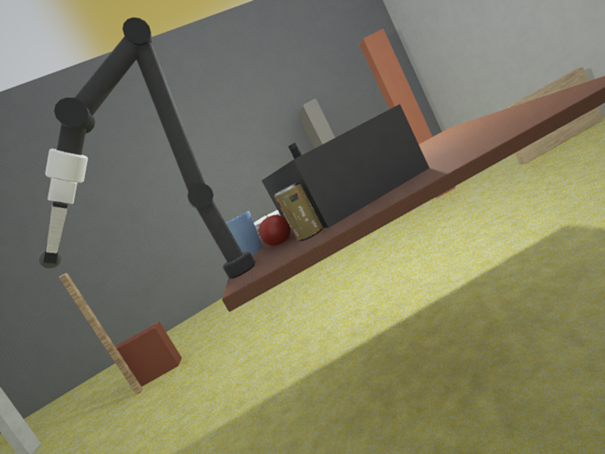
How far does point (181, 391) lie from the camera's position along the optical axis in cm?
200.1

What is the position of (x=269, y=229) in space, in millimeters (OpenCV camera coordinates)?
(-81, 7, 896)

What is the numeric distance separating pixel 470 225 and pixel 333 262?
1.06m

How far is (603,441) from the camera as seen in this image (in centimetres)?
73.8

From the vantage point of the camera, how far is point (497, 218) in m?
2.06

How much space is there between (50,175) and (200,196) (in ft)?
0.90

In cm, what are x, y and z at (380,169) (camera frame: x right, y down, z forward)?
(18.3, -13.5, 85.2)

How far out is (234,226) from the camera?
97.4 centimetres

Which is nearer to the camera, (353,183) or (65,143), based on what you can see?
(65,143)

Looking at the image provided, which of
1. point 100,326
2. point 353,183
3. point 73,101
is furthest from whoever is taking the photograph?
point 100,326

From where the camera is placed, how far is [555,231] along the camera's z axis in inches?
63.37

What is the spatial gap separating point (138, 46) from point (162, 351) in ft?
6.86

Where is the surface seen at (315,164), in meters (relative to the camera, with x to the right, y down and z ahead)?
(0.029, -0.138, 0.807)

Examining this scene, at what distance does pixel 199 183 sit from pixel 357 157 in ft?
1.18

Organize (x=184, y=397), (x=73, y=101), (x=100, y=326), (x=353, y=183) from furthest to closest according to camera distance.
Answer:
(x=100, y=326)
(x=184, y=397)
(x=353, y=183)
(x=73, y=101)

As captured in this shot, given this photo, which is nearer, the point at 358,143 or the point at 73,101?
the point at 73,101

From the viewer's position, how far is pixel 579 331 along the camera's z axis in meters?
1.03

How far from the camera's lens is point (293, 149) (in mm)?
1242

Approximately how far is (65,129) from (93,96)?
82 millimetres

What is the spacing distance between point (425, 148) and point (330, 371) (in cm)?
93.0

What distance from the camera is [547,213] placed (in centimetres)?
181.5

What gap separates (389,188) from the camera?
33.81 inches
